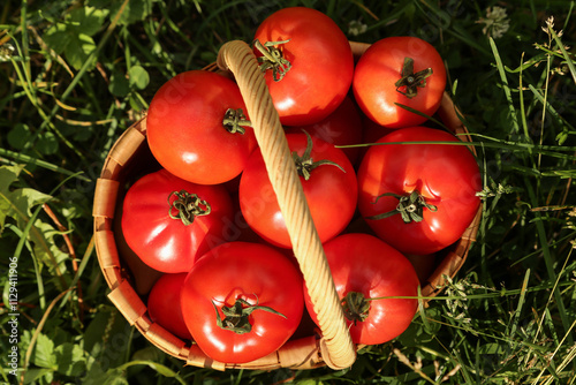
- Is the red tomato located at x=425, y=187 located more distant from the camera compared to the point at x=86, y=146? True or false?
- false
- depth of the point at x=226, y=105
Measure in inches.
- 17.6 in
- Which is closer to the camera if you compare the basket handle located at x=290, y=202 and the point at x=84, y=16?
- the basket handle located at x=290, y=202
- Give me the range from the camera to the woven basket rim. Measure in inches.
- 18.6 in
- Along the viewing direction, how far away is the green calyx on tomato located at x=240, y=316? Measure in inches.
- 16.4 in
